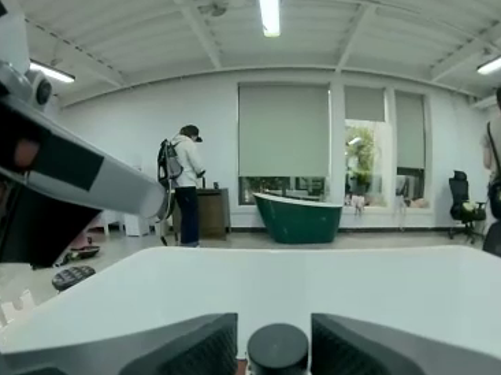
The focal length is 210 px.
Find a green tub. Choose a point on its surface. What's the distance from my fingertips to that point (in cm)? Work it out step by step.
Where the fingertips would meet: at (260, 306), depth ~ 10.7 cm
Green tub: at (301, 218), depth ~ 261.7 cm
Ahead = object depth - fingertip depth = 261.7 - 10.7 = 251.0 cm
Right of the fingertips ~ 37.1 cm
Down from the fingertips ~ 6.6 cm
Total distance = sqrt(ahead**2 + right**2 + down**2) = sqrt(251.0**2 + 37.1**2 + 6.6**2) = 253.8 cm
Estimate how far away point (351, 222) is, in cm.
327.0
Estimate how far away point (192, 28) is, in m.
1.840
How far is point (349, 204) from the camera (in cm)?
330.5
